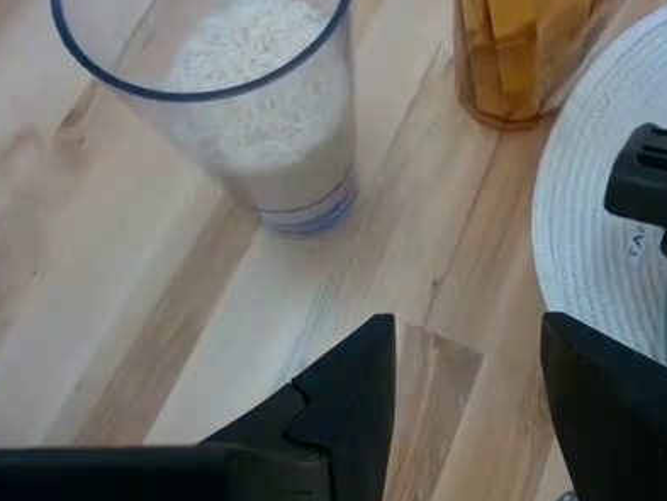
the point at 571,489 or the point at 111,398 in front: the point at 571,489
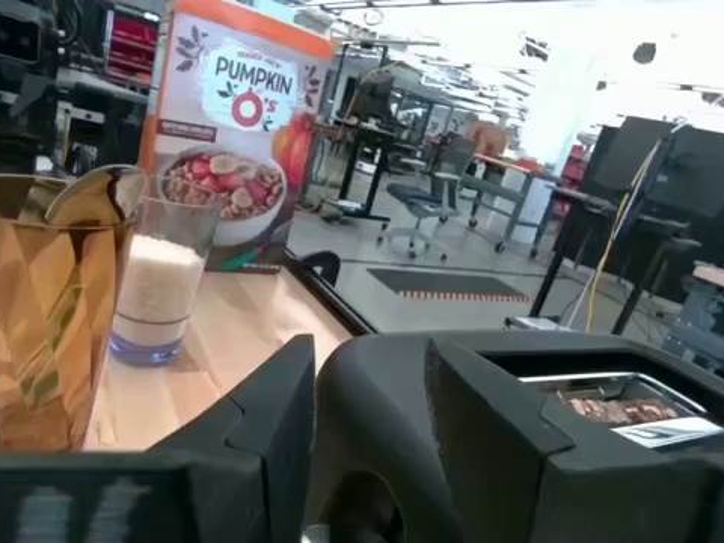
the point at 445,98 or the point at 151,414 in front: the point at 151,414
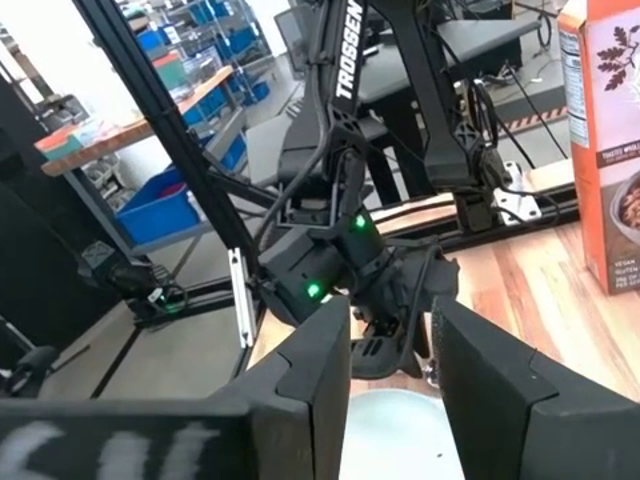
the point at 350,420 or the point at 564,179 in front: the point at 350,420
